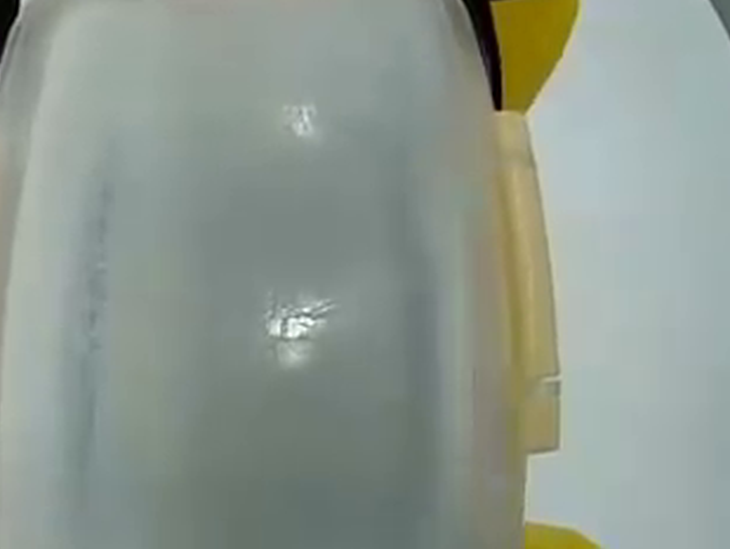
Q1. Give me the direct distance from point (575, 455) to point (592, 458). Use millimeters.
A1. 7 millimeters.

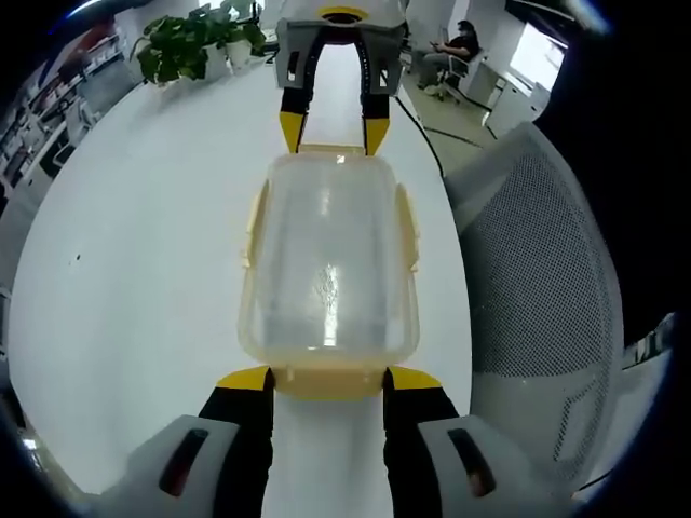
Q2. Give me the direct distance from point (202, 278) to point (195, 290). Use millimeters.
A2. 15 millimeters.

